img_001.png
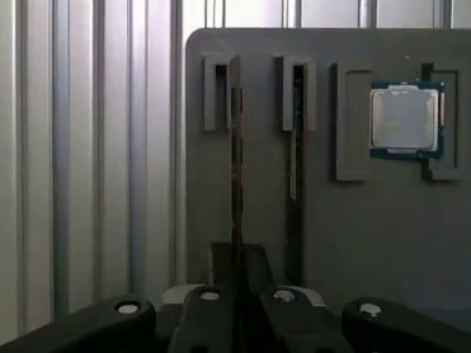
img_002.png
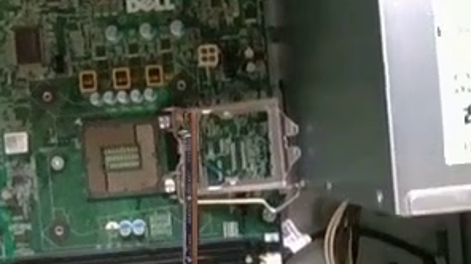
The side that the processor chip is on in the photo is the left.
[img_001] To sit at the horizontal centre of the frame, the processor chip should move left.
